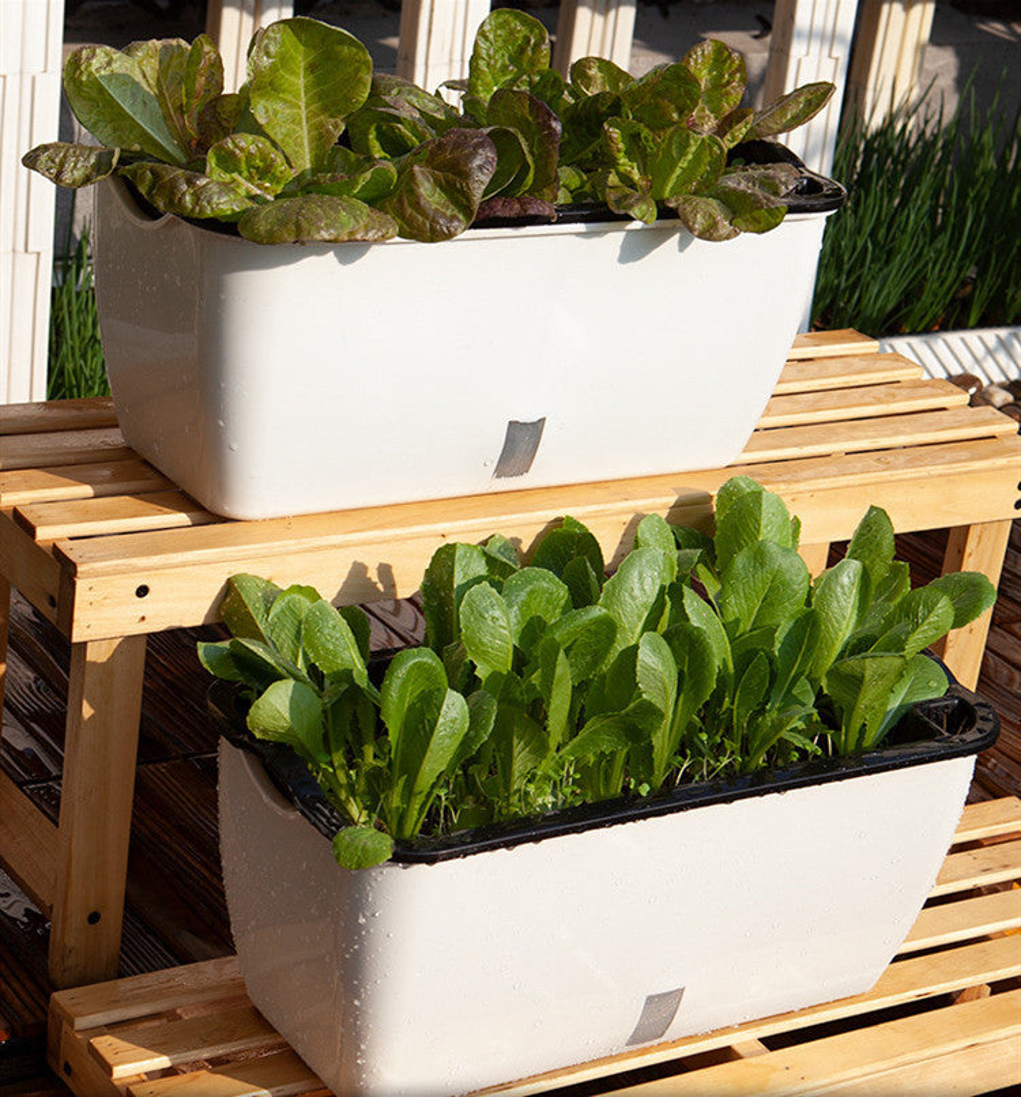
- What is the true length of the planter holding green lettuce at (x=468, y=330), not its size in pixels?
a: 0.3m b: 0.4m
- b
